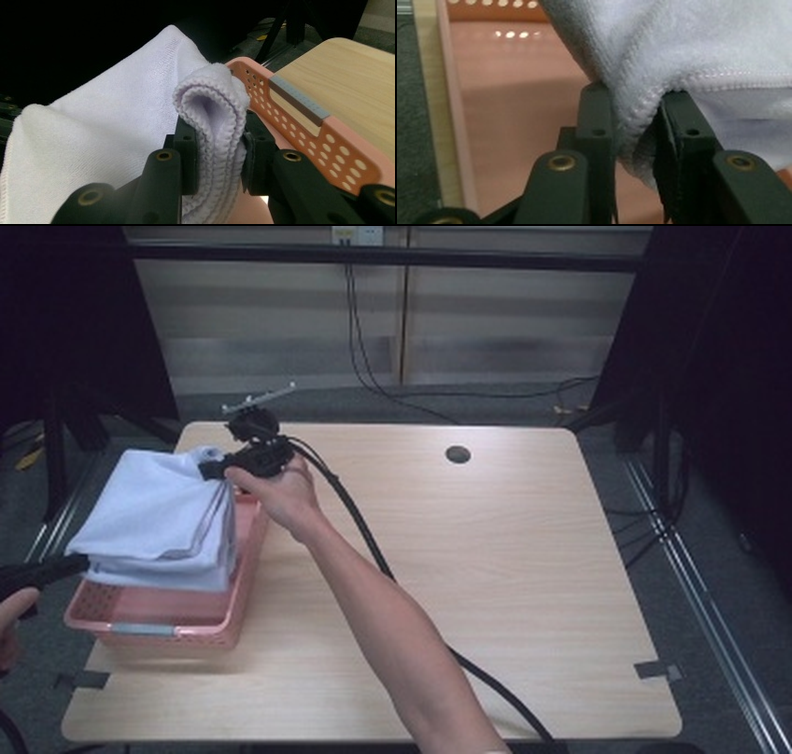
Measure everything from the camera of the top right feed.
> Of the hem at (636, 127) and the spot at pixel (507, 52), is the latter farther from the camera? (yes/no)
Yes.
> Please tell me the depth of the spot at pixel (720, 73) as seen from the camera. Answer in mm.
100mm.
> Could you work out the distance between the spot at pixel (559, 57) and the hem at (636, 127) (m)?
0.261m.
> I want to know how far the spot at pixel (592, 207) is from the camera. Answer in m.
0.081m.
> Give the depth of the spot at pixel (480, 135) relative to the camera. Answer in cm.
26.6cm.
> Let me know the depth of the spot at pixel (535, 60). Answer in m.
0.333m.
